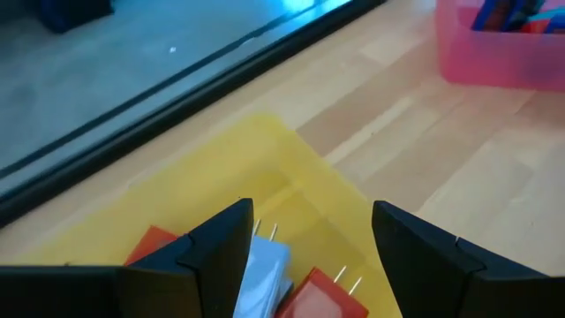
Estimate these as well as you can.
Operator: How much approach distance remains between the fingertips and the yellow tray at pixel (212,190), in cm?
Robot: Close to 15.0 cm.
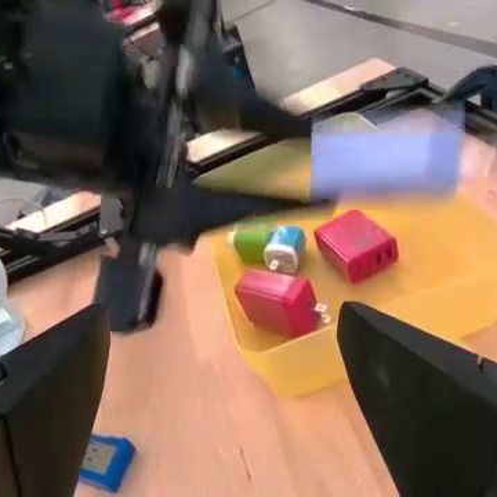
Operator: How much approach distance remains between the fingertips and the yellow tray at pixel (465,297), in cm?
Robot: Close to 15.3 cm.
